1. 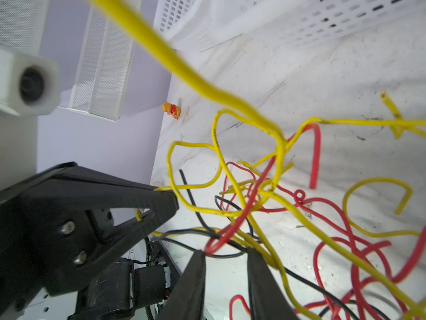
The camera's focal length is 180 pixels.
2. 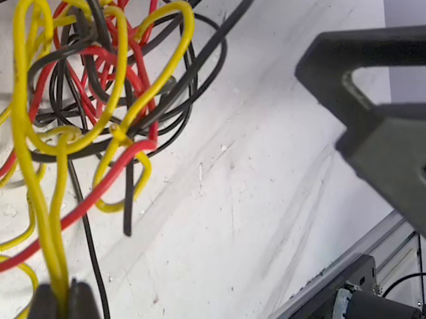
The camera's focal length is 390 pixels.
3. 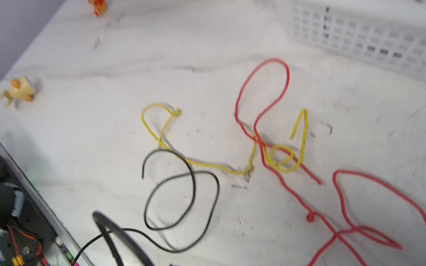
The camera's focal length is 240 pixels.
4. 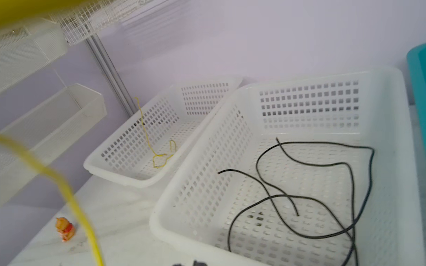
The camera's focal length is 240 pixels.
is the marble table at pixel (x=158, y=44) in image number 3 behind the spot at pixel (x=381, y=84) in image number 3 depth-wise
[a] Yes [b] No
[a] Yes
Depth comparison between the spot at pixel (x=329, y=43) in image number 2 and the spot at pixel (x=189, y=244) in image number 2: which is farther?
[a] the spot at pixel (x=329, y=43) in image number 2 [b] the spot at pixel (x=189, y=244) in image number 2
[b] the spot at pixel (x=189, y=244) in image number 2
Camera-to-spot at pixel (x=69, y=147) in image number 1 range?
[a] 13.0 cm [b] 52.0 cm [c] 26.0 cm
[b] 52.0 cm
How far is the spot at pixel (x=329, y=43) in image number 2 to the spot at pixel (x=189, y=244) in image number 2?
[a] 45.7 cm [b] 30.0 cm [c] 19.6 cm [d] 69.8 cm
[c] 19.6 cm
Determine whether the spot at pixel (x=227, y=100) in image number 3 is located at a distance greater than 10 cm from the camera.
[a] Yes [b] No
[a] Yes
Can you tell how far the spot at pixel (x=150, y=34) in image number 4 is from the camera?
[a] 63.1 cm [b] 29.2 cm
[a] 63.1 cm
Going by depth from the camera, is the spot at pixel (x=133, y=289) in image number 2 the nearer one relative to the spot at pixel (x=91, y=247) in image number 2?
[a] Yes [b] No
[b] No
